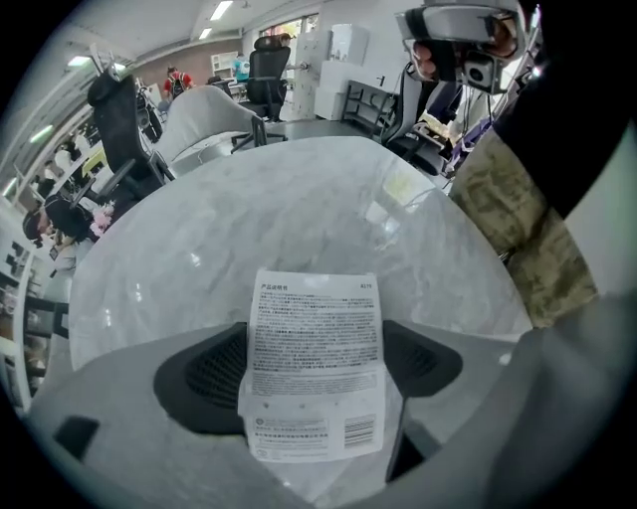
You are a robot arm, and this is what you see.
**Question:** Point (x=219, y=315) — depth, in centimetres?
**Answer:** Estimated at 10.2 cm.

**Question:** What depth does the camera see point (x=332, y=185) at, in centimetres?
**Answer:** Approximately 18.8 cm.

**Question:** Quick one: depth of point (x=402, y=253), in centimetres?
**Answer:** That's 15.4 cm.

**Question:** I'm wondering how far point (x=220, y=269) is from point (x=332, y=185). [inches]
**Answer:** I'd say 6.4 in.

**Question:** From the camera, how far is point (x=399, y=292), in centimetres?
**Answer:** The depth is 13.2 cm.

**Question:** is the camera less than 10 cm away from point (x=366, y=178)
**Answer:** No

